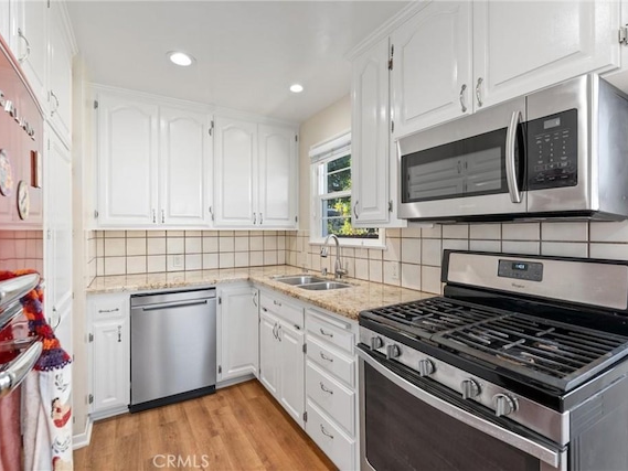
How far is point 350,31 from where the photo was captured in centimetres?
180

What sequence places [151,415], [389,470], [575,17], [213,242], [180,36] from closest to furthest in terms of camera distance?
[575,17] → [389,470] → [180,36] → [151,415] → [213,242]

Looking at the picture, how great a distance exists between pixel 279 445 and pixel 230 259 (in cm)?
176

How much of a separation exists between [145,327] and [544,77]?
2.60 metres

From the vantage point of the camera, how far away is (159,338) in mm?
2360

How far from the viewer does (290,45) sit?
1914mm

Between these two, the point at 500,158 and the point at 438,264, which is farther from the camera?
the point at 438,264

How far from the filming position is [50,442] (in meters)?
0.67

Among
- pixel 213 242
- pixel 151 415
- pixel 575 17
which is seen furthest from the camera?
pixel 213 242

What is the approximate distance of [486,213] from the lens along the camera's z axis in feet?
4.08

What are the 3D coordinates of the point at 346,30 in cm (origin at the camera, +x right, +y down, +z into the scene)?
(17, -112, 179)

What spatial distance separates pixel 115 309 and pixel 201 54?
1783 mm

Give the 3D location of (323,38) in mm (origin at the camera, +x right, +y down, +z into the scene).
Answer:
(55, -1118, 1849)

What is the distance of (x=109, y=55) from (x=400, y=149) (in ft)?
6.14

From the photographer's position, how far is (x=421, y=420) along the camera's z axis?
44.8 inches

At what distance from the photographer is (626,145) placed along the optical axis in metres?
1.11

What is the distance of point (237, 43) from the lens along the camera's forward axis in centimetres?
188

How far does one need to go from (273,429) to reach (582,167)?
215 cm

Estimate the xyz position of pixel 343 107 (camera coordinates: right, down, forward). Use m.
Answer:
(0.24, -1.05, 2.67)

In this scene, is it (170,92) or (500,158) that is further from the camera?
(170,92)

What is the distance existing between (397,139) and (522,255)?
0.78 metres

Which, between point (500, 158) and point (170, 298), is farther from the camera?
point (170, 298)

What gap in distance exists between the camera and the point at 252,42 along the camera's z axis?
6.15 feet
